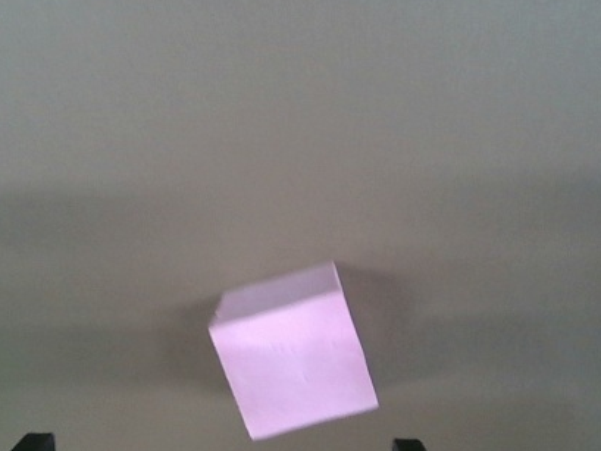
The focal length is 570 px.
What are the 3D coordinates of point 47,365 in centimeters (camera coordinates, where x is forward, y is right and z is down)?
(32.5, -15.1, 8.3)

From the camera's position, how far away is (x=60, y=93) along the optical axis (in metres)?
0.282

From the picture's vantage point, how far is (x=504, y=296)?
31.8cm

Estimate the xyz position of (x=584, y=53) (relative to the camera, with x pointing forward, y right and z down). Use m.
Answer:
(0.283, 0.134, -0.081)

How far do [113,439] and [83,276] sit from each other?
109mm

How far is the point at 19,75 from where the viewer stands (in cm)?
28.0

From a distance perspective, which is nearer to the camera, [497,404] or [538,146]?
[538,146]

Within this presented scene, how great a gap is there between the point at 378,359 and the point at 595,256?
0.128 meters

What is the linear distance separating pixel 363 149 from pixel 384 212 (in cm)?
3.5

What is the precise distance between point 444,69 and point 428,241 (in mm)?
87

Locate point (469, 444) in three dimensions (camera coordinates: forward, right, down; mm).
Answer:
(344, 101, 132)

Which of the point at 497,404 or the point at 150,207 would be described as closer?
the point at 150,207

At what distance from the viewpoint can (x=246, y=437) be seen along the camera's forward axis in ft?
1.116

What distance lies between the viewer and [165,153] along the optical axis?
29.2 cm

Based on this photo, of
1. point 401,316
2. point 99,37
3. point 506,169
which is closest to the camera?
point 99,37

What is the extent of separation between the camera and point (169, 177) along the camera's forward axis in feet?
0.969

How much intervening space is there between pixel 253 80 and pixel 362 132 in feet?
0.198

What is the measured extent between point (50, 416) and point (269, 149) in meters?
0.213

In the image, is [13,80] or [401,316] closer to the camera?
[13,80]

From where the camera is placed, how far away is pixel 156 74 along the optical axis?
0.281 metres

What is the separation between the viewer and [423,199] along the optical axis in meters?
0.302

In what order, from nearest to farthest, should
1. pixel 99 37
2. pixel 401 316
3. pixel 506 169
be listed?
pixel 99 37
pixel 506 169
pixel 401 316

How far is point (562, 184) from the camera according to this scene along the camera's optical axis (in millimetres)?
301
